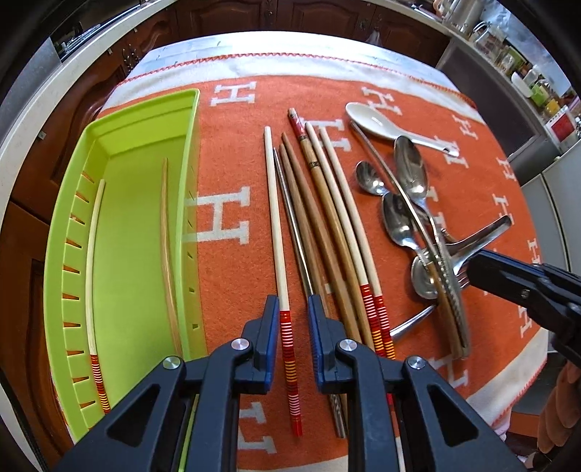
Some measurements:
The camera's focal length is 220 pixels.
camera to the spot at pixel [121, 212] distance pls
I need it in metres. The camera is 0.144 metres from the spot at pixel [121, 212].
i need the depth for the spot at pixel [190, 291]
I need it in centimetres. Roughly 11.5 centimetres.
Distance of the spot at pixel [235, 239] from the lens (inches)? It's about 5.9 inches away.
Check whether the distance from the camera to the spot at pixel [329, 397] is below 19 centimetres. Yes
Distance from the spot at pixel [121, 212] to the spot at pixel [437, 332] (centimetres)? Around 27.3 centimetres.
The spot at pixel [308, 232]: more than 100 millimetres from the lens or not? Yes
